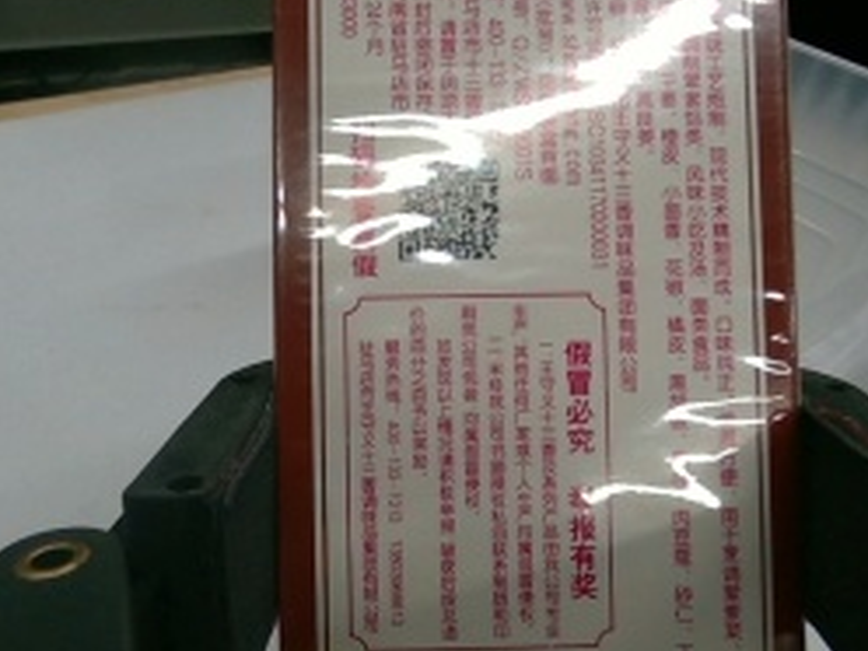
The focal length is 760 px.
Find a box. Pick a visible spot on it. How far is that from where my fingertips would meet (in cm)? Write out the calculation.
Where the fingertips would meet: pixel (520, 422), depth: about 11.4 cm
Box: pixel (540, 379), depth: about 7.7 cm
Forward = object depth - fingertip depth = 7.7 - 11.4 = -3.7 cm
Right of the fingertips: about -0.1 cm
Down from the fingertips: about -0.7 cm
Straight-line distance = sqrt(forward^2 + right^2 + down^2) = sqrt((-3.7)^2 + (-0.1)^2 + (-0.7)^2) = 3.8 cm
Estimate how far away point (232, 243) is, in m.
0.323
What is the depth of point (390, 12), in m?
0.076
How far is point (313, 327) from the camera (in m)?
0.076
